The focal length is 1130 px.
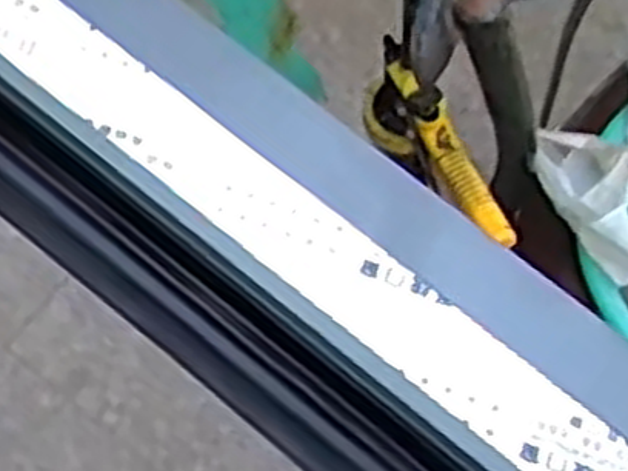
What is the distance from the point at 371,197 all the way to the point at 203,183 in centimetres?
4.7

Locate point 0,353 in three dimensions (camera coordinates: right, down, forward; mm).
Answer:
(-406, 153, 1470)

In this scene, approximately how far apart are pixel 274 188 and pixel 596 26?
55.76 inches

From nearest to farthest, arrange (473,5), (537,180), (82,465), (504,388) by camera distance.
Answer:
(504,388) → (473,5) → (537,180) → (82,465)

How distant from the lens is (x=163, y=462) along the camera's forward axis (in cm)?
142.8

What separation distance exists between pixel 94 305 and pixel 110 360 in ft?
0.251

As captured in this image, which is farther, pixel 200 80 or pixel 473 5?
pixel 473 5

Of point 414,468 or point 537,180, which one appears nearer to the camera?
point 414,468

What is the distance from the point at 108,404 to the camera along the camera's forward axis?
57.50 inches

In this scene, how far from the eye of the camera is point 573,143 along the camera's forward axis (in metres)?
0.922

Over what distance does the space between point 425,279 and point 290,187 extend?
0.148ft

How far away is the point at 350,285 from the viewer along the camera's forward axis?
0.304 meters

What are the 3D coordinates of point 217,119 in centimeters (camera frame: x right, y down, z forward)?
(-2.7, -3.3, 31.8)

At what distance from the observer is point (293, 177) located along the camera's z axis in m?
0.312

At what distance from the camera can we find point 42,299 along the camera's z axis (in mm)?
1489

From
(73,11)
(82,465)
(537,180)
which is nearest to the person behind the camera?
(73,11)

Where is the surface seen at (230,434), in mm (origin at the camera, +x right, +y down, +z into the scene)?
(-107, 254, 1439)

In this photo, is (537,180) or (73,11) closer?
(73,11)

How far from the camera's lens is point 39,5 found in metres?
0.331

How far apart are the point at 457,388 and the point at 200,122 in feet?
0.336

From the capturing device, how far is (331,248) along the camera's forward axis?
307mm

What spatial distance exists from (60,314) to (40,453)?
18.1 centimetres

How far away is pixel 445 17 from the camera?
688mm
